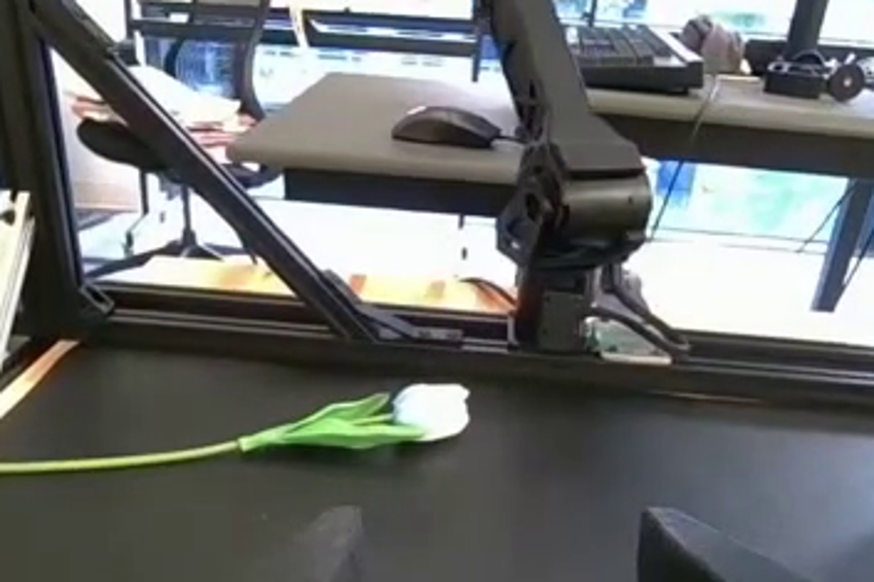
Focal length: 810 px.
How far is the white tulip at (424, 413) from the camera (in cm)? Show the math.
Physical size ≈ 4.9 cm
Edge pixels: (394, 413), (469, 413)
Size in pixels = 469 − 394 = 75 px
Depth = focal length × physical size / size in pixels = 810 × 4.9 / 75 = 52.9 cm
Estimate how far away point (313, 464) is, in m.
0.466
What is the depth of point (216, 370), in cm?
55.7
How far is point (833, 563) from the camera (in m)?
0.419
